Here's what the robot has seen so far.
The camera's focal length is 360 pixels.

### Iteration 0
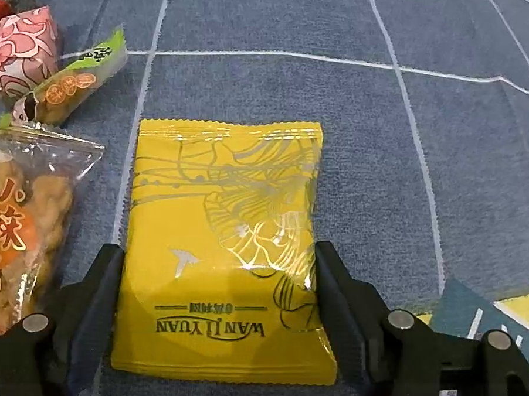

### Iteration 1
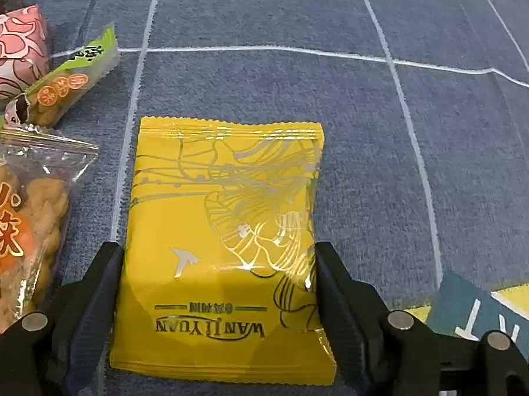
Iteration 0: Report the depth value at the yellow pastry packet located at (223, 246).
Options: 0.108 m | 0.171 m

0.108 m

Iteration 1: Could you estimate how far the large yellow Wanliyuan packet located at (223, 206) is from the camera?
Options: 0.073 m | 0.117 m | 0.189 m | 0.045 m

0.117 m

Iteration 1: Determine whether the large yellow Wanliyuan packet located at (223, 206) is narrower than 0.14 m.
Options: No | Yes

Yes

